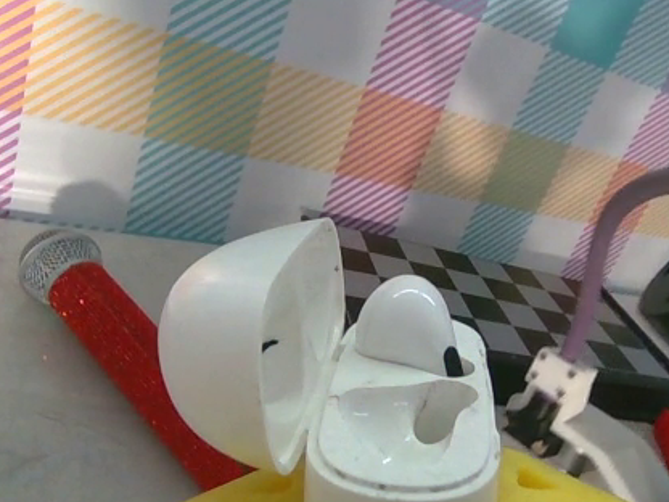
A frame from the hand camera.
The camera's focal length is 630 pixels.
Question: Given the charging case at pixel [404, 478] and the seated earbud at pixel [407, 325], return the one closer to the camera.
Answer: the charging case

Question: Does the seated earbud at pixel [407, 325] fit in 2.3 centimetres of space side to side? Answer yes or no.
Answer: yes

